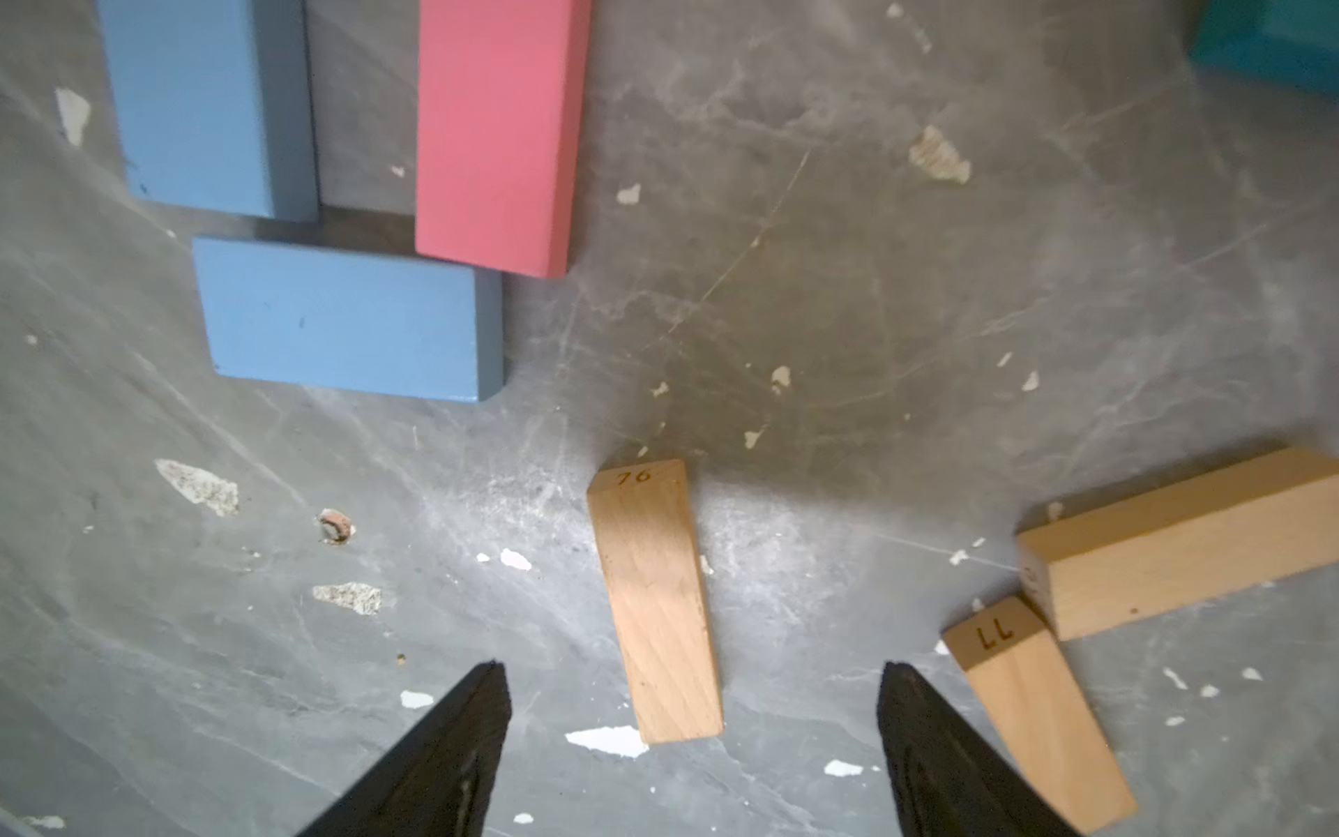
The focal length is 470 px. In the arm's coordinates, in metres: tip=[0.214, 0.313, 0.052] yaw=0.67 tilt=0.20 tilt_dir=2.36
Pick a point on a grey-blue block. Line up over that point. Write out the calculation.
Grey-blue block: pixel (206, 65)
Spot straight below the gripper: (689, 597)
Gap right in the picture: about -0.094 m
Gap up in the picture: about 0.112 m
Picture right, in the arm's axes = (cos(yaw), sin(yaw)) = (cos(0.67), sin(0.67)) = (0.784, 0.621)
Picture up, in the arm's axes = (-sin(yaw), cos(yaw)) = (-0.621, 0.784)
Move = gap right * picture right + gap up * picture up = -0.094 * (0.784, 0.621) + 0.112 * (-0.621, 0.784) = (-0.143, 0.029) m
Target = tip + move = (0.214, 0.313) + (-0.143, 0.029) = (0.071, 0.342) m
Length of the move = sqrt((-0.143)^2 + 0.029^2) = 0.146 m
Lined up before the move (within 0.02 m)? 0.146 >= 0.02, so no
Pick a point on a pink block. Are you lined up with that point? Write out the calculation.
Pink block: pixel (499, 50)
Spot straight below the gripper: (689, 597)
Gap right in the picture: about -0.037 m
Gap up in the picture: about 0.114 m
Picture right, in the arm's axes = (cos(yaw), sin(yaw)) = (cos(0.67), sin(0.67)) = (0.784, 0.621)
Picture up, in the arm's axes = (-sin(yaw), cos(yaw)) = (-0.621, 0.784)
Move = gap right * picture right + gap up * picture up = -0.037 * (0.784, 0.621) + 0.114 * (-0.621, 0.784) = (-0.100, 0.066) m
Target = tip + move = (0.214, 0.313) + (-0.100, 0.066) = (0.114, 0.379) m
Length of the move = sqrt((-0.100)^2 + 0.066^2) = 0.120 m
Lined up (within 0.02 m)? 0.120 >= 0.02, so no
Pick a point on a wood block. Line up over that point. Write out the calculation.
Wood block: pixel (639, 495)
Spot straight below the gripper: (689, 597)
Gap right in the picture: about -0.012 m
Gap up in the picture: about 0.026 m
Picture right, in the arm's axes = (cos(yaw), sin(yaw)) = (cos(0.67), sin(0.67)) = (0.784, 0.621)
Picture up, in the arm's axes = (-sin(yaw), cos(yaw)) = (-0.621, 0.784)
Move = gap right * picture right + gap up * picture up = -0.012 * (0.784, 0.621) + 0.026 * (-0.621, 0.784) = (-0.026, 0.013) m
Target = tip + move = (0.214, 0.313) + (-0.026, 0.013) = (0.188, 0.326) m
Length of the move = sqrt((-0.026)^2 + 0.013^2) = 0.029 m
Lined up before the move (within 0.02 m)? 0.029 >= 0.02, so no
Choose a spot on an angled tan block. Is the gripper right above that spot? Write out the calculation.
Angled tan block: pixel (1238, 527)
Spot straight below the gripper: (689, 597)
Gap right in the picture: about 0.138 m
Gap up in the picture: about 0.020 m
Picture right, in the arm's axes = (cos(yaw), sin(yaw)) = (cos(0.67), sin(0.67)) = (0.784, 0.621)
Picture up, in the arm's axes = (-sin(yaw), cos(yaw)) = (-0.621, 0.784)
Move = gap right * picture right + gap up * picture up = 0.138 * (0.784, 0.621) + 0.020 * (-0.621, 0.784) = (0.096, 0.101) m
Target = tip + move = (0.214, 0.313) + (0.096, 0.101) = (0.310, 0.414) m
Length of the move = sqrt(0.096^2 + 0.101^2) = 0.139 m
Lined up (within 0.02 m)? 0.139 >= 0.02, so no
